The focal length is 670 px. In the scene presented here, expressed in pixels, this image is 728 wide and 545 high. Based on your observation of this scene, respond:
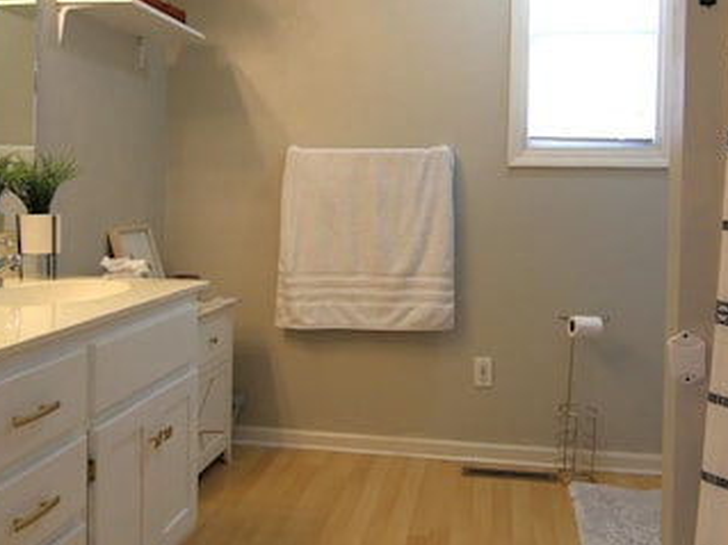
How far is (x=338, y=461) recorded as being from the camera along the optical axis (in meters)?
2.80

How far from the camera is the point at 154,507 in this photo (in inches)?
68.7

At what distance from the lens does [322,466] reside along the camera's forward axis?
9.04ft

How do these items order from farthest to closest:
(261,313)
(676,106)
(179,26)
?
(261,313), (179,26), (676,106)

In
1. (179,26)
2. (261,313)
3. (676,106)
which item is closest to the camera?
(676,106)

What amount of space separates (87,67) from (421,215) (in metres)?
1.34

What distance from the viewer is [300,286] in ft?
9.09

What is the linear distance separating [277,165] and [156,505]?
1500 millimetres

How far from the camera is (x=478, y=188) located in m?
2.70

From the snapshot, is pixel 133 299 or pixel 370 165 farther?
pixel 370 165

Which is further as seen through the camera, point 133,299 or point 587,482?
point 587,482

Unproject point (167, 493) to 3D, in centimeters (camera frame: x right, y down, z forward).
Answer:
(-51, 56, 181)

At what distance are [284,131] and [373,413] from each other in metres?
1.25

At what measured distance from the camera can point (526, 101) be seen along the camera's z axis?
264cm

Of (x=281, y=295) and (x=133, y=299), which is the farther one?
(x=281, y=295)

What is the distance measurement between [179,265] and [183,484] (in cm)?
125

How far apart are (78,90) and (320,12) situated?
3.39ft

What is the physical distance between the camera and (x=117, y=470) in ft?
5.12

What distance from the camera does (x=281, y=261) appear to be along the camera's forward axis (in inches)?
110

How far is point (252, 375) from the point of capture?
2.94 meters

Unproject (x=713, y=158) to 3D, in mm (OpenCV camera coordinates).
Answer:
(812, -269, 1530)

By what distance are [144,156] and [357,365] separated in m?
1.23

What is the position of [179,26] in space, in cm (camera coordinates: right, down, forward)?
(-68, -91, 238)
